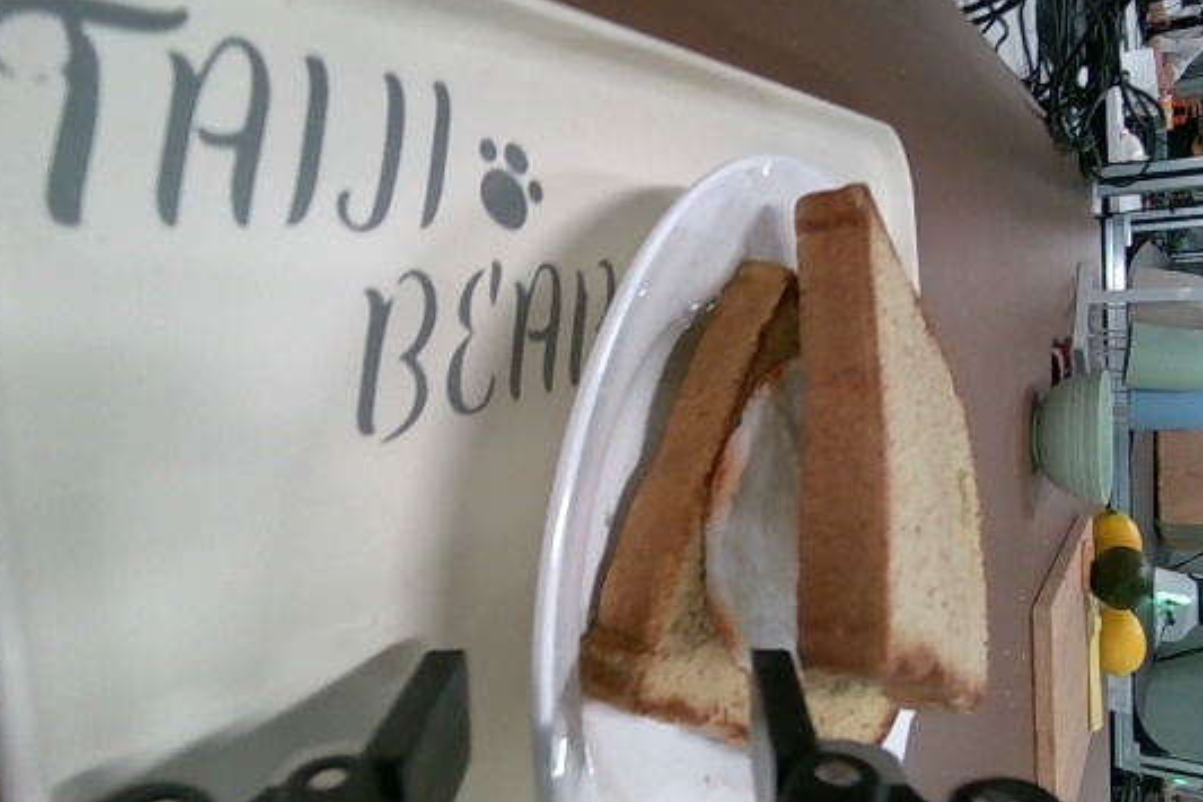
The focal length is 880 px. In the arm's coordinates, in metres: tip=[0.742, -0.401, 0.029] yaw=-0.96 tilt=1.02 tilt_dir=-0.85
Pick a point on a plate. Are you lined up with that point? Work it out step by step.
Plate: at (569, 590)
Where the gripper would land if it went straight down: (566, 684)
Offset right in the picture ~ 0.006 m
Offset up in the picture ~ 0.016 m
Picture right, in the arm's axes = (cos(yaw), sin(yaw)) = (cos(-0.96), sin(-0.96)) = (0.574, -0.819)
Picture up, in the arm's axes = (-sin(yaw), cos(yaw)) = (0.819, 0.574)
Move = offset right * picture right + offset up * picture up = 0.006 * (0.574, -0.819) + 0.016 * (0.819, 0.574) = (0.017, 0.004) m
New position = tip + move = (0.742, -0.401) + (0.017, 0.004) = (0.759, -0.397) m
Distance to move = sqrt(0.017**2 + 0.004**2) = 0.017 m
Lined up (within 0.02 m)? 0.017 < 0.02, so yes
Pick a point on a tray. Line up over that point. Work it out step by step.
Tray: at (202, 489)
Where the gripper would land if it went straight down: (566, 684)
Offset right in the picture ~ -0.058 m
Offset up in the picture ~ 0.043 m
Picture right, in the arm's axes = (cos(yaw), sin(yaw)) = (cos(-0.96), sin(-0.96)) = (0.574, -0.819)
Picture up, in the arm's axes = (-sin(yaw), cos(yaw)) = (0.819, 0.574)
Move = offset right * picture right + offset up * picture up = -0.058 * (0.574, -0.819) + 0.043 * (0.819, 0.574) = (0.002, 0.072) m
New position = tip + move = (0.742, -0.401) + (0.002, 0.072) = (0.744, -0.329) m
Distance to move = sqrt(0.002**2 + 0.072**2) = 0.072 m
Lined up already (within 0.02 m)? 0.072 >= 0.02, so no
